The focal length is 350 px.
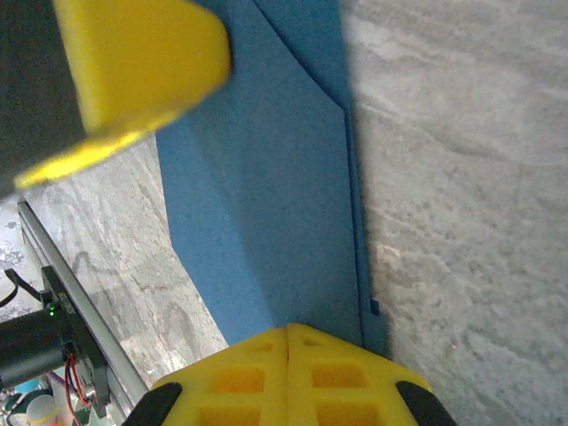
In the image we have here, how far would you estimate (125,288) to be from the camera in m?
0.207

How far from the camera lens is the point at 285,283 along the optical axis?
0.092 metres

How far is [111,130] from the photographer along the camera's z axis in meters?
0.072

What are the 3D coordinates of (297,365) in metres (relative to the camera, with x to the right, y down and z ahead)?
(0.003, 0.031, 0.070)

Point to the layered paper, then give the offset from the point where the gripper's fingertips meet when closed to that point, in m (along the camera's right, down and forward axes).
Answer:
(266, 203), offset (-0.006, -0.038, -0.002)

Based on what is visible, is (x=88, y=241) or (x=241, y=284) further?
(x=88, y=241)

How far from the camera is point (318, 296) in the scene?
8.4 cm

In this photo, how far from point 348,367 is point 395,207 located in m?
0.034

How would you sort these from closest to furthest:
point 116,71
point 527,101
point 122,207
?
point 527,101 → point 116,71 → point 122,207

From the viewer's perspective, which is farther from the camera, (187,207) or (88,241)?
(88,241)

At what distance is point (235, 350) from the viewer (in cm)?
7.7

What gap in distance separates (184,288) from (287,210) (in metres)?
0.079

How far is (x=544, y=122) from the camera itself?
0.154 feet

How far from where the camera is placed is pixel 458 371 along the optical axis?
63 mm

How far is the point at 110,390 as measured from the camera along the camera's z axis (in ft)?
0.988

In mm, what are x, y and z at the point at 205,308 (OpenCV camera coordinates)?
(-31, 37, 133)
